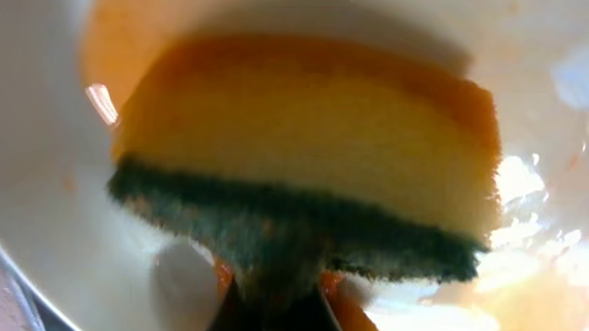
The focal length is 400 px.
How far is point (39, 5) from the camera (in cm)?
7.0
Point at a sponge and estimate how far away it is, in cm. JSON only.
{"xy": [307, 149], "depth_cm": 6.2}
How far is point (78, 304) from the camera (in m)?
0.107
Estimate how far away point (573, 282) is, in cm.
8.9
